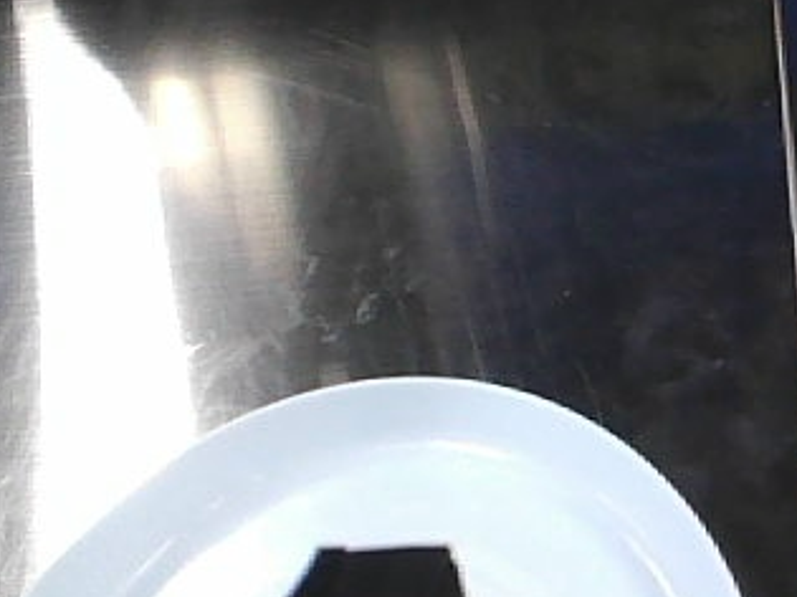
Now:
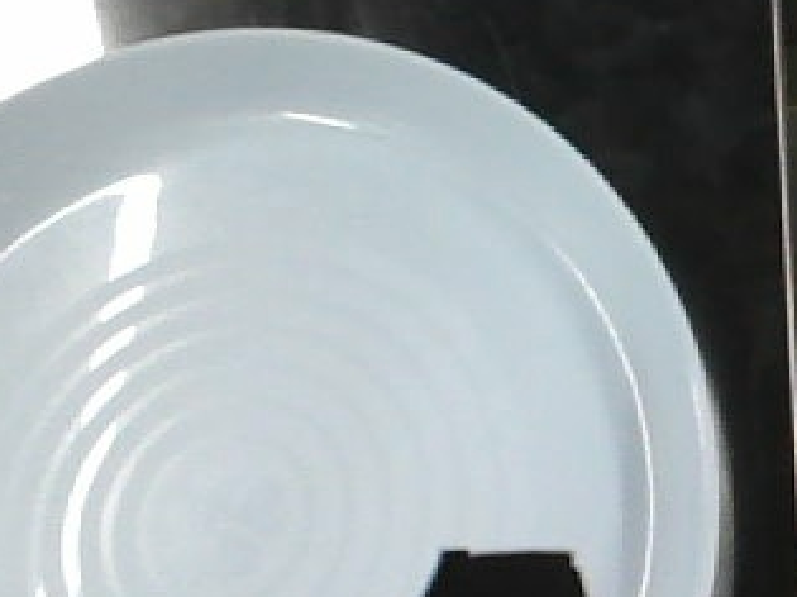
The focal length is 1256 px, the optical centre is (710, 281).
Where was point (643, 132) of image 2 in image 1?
[703, 449]
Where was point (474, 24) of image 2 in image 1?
[567, 365]
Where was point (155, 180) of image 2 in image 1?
[312, 498]
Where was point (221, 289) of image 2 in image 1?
hidden
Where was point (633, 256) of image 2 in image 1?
[698, 551]
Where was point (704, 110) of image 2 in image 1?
[752, 429]
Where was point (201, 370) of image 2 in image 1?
out of view
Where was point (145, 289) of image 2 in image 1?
hidden
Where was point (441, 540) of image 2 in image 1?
out of view
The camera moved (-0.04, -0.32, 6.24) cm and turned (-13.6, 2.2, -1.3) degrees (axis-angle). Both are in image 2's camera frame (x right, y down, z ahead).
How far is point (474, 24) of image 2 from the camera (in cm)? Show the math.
In image 1: (567, 365)
Lens distortion: small
Corrected for the turn = (567, 365) rotated by (13.6, -2.2, 1.3) degrees = (517, 60)
Disparity in x = 517 - 474 = 43 px
Pixels from centre = 517 - 710 = -193 px
Depth = (focal length * move right - pixels from centre * move ahead) / disparity = (1256 * (-0.04) - (-193) * 6.24) / 43 = (-50.24 - (-1204.32)) / 43 = 1154.08 / 43 = 26.8 cm
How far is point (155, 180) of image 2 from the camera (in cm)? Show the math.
In image 1: (312, 498)
Lens distortion: small
Corrected for the turn = (312, 498) rotated by (13.6, -2.2, 1.3) degrees = (262, 189)
Disparity in x = 262 - 155 = 107 px
Pixels from centre = 262 - 710 = -448 px
Depth = (focal length * move right - pixels from centre * move ahead) / disparity = (1256 * (-0.04) - (-448) * 6.24) / 107 = (-50.24 - (-2795.52)) / 107 = 2745.28 / 107 = 25.7 cm
